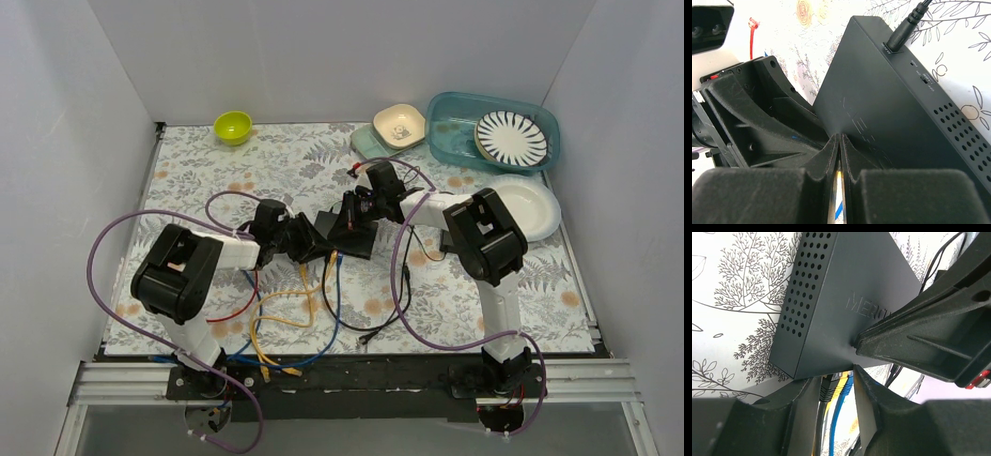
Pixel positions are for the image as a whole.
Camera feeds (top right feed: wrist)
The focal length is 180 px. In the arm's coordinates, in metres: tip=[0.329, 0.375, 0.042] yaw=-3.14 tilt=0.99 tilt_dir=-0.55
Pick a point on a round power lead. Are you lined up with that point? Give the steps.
Round power lead: pixel (904, 28)
Going straight down, the gripper lands at: (840, 137)
Offset right in the picture ~ 0.040 m
Offset up in the picture ~ 0.080 m
Picture right, in the arm's axes = (cos(yaw), sin(yaw)) = (cos(-3.14), sin(-3.14)) = (-1.000, -0.002)
Picture up, in the arm's axes = (-sin(yaw), cos(yaw)) = (0.002, -1.000)
Move = offset right * picture right + offset up * picture up = 0.040 * (-1.000, -0.002) + 0.080 * (0.002, -1.000) = (-0.040, -0.080) m
Target = tip + move = (0.329, 0.375) + (-0.040, -0.080) = (0.289, 0.295) m
Length of the move = sqrt((-0.040)**2 + (-0.080)**2) = 0.089 m
Lined up (within 0.02 m)? 0.089 >= 0.02, so no
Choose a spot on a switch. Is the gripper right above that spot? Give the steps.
Switch: pixel (924, 80)
Going straight down, the gripper lands at: (840, 137)
Offset right in the picture ~ 0.053 m
Offset up in the picture ~ 0.055 m
Picture right, in the arm's axes = (cos(yaw), sin(yaw)) = (cos(-3.14), sin(-3.14)) = (-1.000, -0.002)
Picture up, in the arm's axes = (-sin(yaw), cos(yaw)) = (0.002, -1.000)
Move = offset right * picture right + offset up * picture up = 0.053 * (-1.000, -0.002) + 0.055 * (0.002, -1.000) = (-0.053, -0.055) m
Target = tip + move = (0.329, 0.375) + (-0.053, -0.055) = (0.276, 0.320) m
Length of the move = sqrt((-0.053)**2 + (-0.055)**2) = 0.076 m
Lined up (within 0.02 m)? 0.076 >= 0.02, so no
